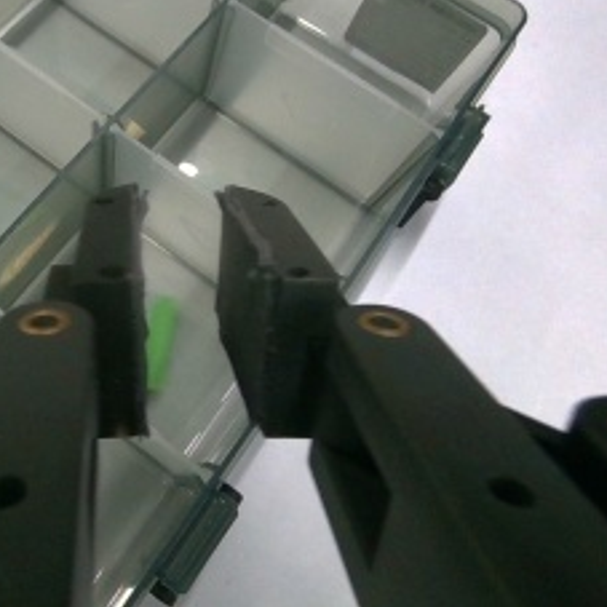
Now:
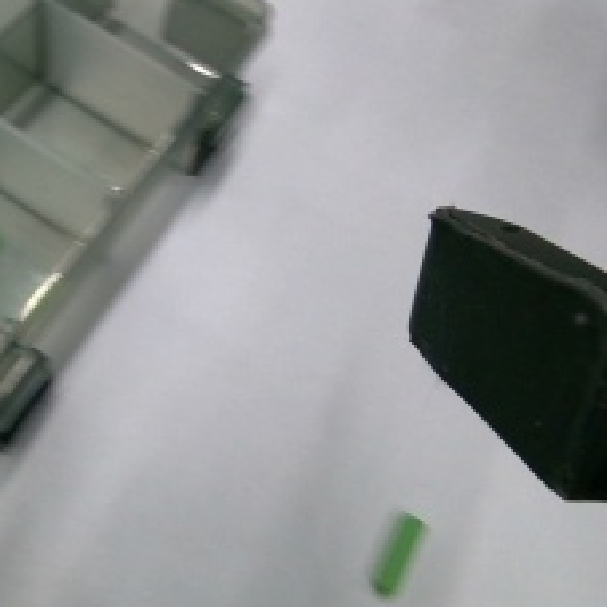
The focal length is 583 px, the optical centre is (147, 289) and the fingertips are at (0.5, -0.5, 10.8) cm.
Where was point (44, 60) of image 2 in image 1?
[209, 73]
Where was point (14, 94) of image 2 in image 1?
[171, 118]
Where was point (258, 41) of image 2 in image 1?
[500, 57]
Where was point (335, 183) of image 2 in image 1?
[568, 234]
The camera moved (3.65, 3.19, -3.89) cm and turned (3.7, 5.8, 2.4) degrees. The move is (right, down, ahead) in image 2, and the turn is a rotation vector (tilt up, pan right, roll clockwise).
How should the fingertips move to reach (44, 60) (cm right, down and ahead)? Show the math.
Same point in image 1: (209, 73)
Lens distortion: small
With the camera's turn undone = (209, 73) rotated by (-3.7, -5.8, -2.4) degrees = (141, 115)
Shift in x = 141 − 44 = 97 px
Pixels from centre = 141 − 147 = -6 px
Depth = (focal length × move right − pixels from centre × move ahead) / shift = (583 × 3.65 − (-6) × (-3.89)) / 97 = (2127.95 − 23.34) / 97 = 2104.61 / 97 = 21.7 cm
Right of the camera = (x − centre x) × depth / focal length = (44 − 147) × 21.7 / 583 = -3.8 cm
Down from the camera = (y − centre y) × depth / focal length = (60 − 289) × 21.7 / 583 = -8.5 cm
Offset = (right, down, depth) − fingertips = (-3.8, -8.5, 21.7) − (0.5, -0.5, 10.8) = (-4.3, -8.0, 10.9) cm
Between the fingers? no
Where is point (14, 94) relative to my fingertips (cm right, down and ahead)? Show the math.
Same point in image 1: (171, 118)
Lens distortion: small
With the camera's turn undone = (171, 118) rotated by (-3.7, -5.8, -2.4) degrees = (106, 158)
Shift in x = 106 − 14 = 92 px
Pixels from centre = 106 − 147 = -41 px
Depth = (focal length × move right − pixels from centre × move ahead) / shift = (583 × 3.65 − (-41) × (-3.89)) / 92 = (2127.95 − 159.49) / 92 = 1968.46 / 92 = 21.4 cm
Right of the camera = (x − centre x) × depth / focal length = (14 − 147) × 21.4 / 583 = -4.9 cm
Down from the camera = (y − centre y) × depth / focal length = (94 − 289) × 21.4 / 583 = -7.2 cm
Offset = (right, down, depth) − fingertips = (-4.9, -7.2, 21.4) − (0.5, -0.5, 10.8) = (-5.4, -6.7, 10.6) cm
Between the fingers? no
